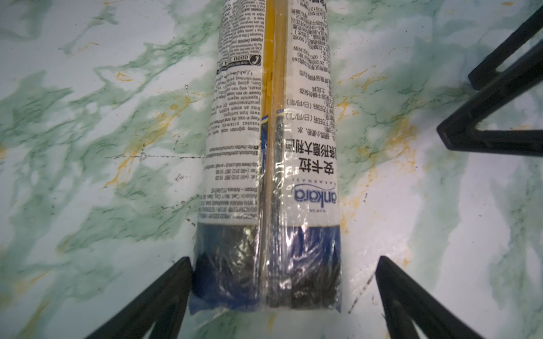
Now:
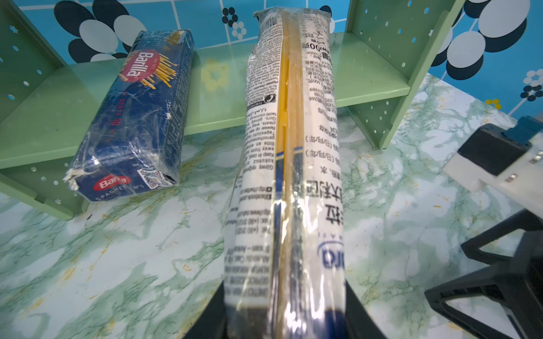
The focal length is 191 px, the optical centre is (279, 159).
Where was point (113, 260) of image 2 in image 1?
out of view
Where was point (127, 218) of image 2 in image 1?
out of view
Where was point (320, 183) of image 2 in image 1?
moved
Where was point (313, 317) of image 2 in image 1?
moved
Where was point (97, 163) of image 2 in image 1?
out of view
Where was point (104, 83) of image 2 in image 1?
out of view
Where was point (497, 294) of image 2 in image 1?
moved
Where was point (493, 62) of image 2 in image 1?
out of view
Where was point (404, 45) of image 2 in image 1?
out of view
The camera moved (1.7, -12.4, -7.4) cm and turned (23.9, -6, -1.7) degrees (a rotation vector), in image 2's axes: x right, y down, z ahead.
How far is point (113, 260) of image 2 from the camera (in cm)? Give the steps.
Match in image 1: out of view, so can't triangulate
Estimated depth ~ 24.5 cm
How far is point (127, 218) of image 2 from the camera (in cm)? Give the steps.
Match in image 1: out of view, so can't triangulate
Estimated depth ~ 28.0 cm
